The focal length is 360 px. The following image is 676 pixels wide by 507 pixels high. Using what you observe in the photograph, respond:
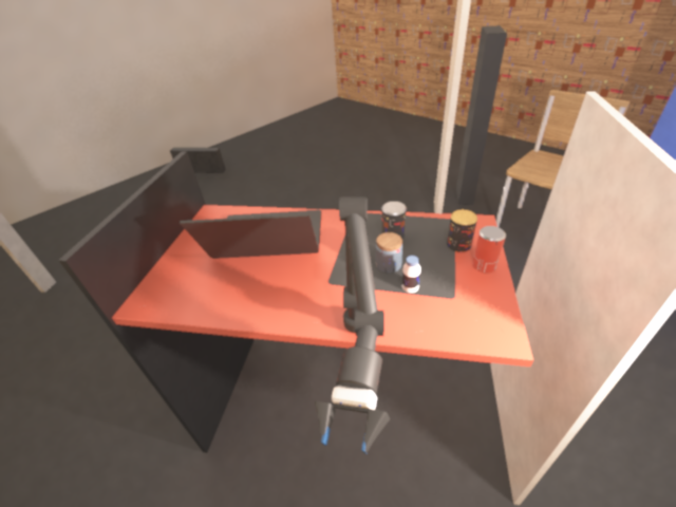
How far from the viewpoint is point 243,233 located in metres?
1.022

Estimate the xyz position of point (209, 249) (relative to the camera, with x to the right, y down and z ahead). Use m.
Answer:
(-0.391, -0.011, 1.105)

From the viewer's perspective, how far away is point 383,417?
1.905ft

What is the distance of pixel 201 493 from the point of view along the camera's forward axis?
1.436 meters

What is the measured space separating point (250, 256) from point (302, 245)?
0.595ft

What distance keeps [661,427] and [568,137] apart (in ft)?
5.465

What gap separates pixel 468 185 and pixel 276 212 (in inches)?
75.03

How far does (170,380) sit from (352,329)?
0.778 metres

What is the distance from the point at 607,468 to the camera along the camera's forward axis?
1404 mm

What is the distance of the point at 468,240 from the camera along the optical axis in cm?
106.6

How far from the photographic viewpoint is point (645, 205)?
0.699 m

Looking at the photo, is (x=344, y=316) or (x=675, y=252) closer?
(x=675, y=252)

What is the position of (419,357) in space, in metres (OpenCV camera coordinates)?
(0.415, 0.527, 1.837)

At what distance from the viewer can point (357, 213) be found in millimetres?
751

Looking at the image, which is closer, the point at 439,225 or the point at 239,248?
the point at 239,248

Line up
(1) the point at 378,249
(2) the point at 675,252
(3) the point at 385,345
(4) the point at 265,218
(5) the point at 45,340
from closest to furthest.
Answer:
1. (2) the point at 675,252
2. (3) the point at 385,345
3. (4) the point at 265,218
4. (1) the point at 378,249
5. (5) the point at 45,340

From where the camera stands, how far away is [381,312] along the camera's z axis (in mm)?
710
